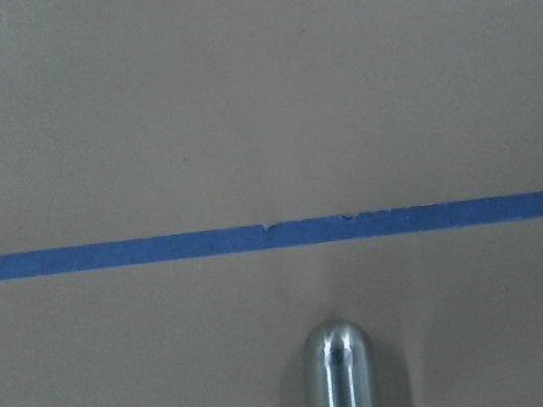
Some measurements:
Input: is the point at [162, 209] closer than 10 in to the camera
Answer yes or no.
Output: yes
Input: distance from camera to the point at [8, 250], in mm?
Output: 193
